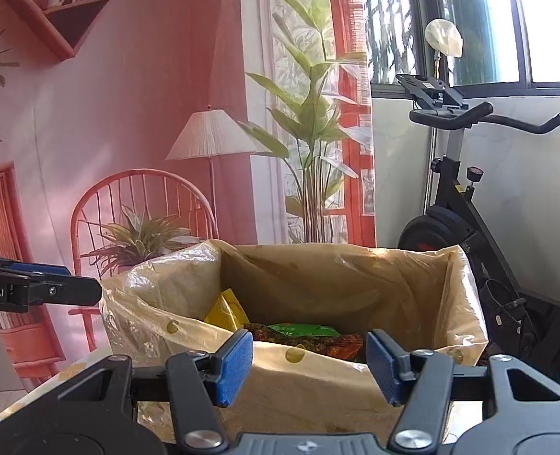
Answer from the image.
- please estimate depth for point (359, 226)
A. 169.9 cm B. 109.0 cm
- B. 109.0 cm
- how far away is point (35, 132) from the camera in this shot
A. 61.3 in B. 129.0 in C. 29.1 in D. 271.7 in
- C. 29.1 in
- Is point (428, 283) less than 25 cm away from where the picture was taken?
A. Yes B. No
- B. No
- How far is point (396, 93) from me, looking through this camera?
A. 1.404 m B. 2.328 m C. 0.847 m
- A. 1.404 m
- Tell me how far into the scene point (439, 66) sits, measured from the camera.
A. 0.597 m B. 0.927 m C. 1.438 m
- C. 1.438 m
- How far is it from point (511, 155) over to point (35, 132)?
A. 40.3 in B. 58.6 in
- B. 58.6 in
